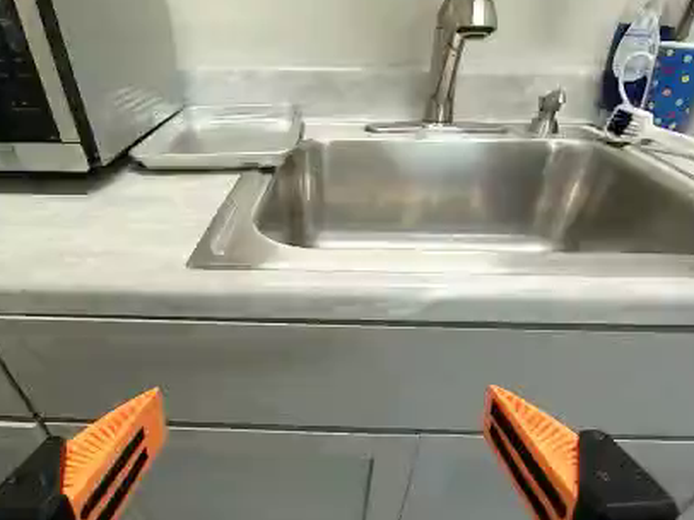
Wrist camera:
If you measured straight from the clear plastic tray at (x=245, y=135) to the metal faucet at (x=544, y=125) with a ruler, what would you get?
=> About 528 millimeters apart.
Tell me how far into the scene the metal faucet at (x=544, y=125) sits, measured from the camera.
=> Depth: 718 millimeters.
